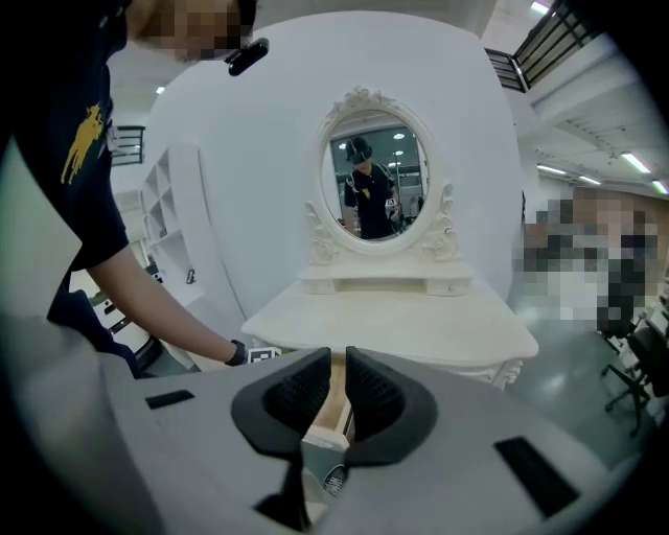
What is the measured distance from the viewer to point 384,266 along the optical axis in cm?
64.6

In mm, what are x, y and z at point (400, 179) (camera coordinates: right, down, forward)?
(254, -360, 572)

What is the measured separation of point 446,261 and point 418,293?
184mm

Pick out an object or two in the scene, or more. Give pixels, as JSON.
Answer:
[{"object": "mirror", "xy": [374, 188]}]

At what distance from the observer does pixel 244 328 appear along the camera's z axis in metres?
0.556

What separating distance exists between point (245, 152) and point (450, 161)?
1024 mm

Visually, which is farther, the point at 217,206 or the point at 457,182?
the point at 217,206

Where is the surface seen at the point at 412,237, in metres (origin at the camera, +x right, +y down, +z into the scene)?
(0.303, -0.123, 0.609)

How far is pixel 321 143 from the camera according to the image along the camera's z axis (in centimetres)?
57.8

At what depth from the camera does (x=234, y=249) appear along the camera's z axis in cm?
102.4

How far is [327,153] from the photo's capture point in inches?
23.82

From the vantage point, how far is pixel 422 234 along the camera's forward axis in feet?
1.937

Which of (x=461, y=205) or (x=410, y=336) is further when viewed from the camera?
(x=461, y=205)

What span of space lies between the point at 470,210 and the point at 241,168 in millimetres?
1180

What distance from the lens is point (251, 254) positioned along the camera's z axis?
3.217ft

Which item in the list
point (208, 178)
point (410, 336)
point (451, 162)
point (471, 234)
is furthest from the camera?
point (208, 178)

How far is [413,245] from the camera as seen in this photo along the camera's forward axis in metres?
0.616

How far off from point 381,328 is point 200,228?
53.38 inches
